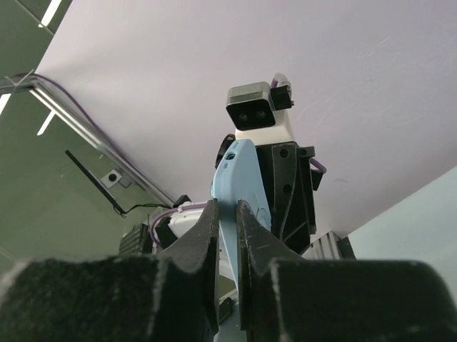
**Question:** How far in front of the end effector tip, along its axis, is the blue case at pixel (237, 181) (centimetres)? A rough figure will do. Spell it out.
**Answer:** Two centimetres.

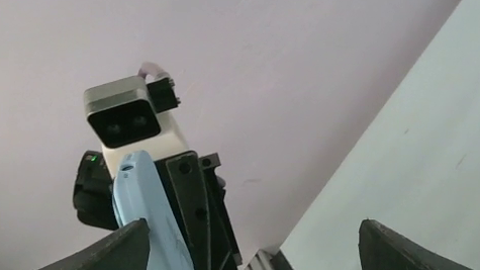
**Question:** How far in front of the end effector tip, along its axis, is the pale blue phone case at pixel (137, 191) (centimetres)? A rough figure will do. Spell it out.
**Answer:** Two centimetres.

